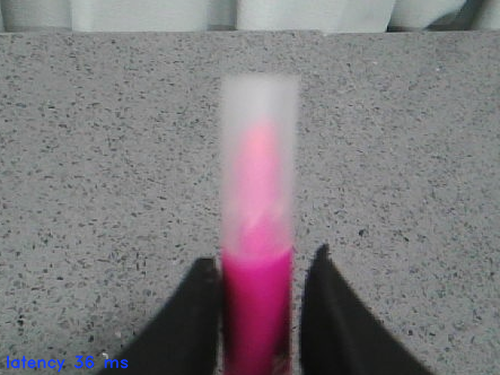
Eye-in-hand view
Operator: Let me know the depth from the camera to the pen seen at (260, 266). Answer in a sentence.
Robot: Looking through the camera, the pen seen at (260, 266) is about 10.4 centimeters away.
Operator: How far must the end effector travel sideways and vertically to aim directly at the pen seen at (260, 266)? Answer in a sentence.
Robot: Lining the jaws up with the pen seen at (260, 266) requires a translation of 0.1 centimeters to the left and 1.3 centimeters up.
